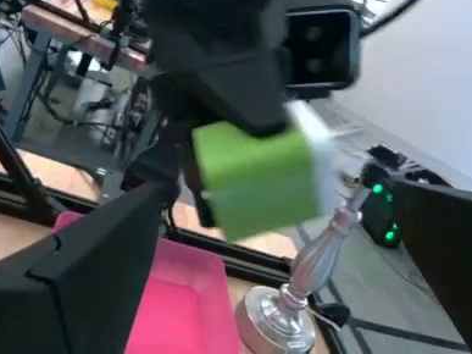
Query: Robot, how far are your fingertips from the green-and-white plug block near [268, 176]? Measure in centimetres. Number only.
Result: 0.7
